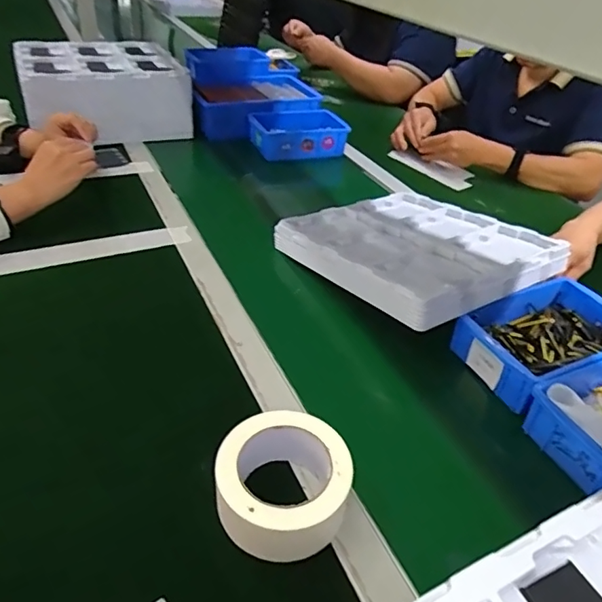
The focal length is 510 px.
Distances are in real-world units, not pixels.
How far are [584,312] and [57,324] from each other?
2.157ft

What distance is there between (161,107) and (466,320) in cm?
83.9

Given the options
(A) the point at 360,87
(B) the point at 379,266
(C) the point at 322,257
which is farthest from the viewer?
(A) the point at 360,87

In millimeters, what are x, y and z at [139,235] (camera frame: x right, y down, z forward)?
(-248, -100, 778)

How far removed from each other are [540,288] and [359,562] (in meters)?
0.417

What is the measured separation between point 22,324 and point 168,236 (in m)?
0.251

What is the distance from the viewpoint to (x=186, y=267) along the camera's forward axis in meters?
0.727

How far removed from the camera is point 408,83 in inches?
55.58

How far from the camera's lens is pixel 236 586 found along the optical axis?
0.497m

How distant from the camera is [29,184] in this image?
0.799 m

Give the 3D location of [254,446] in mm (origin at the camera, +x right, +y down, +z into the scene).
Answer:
(-41, 127, 443)

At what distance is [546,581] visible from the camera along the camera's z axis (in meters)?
0.274

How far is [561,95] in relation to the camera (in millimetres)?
1118

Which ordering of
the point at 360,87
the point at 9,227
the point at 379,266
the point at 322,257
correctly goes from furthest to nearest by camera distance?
the point at 360,87 → the point at 9,227 → the point at 322,257 → the point at 379,266

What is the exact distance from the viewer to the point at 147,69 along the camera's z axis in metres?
1.069

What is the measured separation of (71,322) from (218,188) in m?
0.611

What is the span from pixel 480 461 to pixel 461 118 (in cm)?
105.8

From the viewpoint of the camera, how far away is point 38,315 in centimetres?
63.1

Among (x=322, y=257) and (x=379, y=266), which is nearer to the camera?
(x=379, y=266)

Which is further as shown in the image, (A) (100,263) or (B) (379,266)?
(A) (100,263)

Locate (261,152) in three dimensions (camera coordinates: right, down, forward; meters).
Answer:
(-0.083, -0.315, 1.071)

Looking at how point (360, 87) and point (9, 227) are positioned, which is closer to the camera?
point (9, 227)

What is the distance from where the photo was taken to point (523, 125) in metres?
1.187
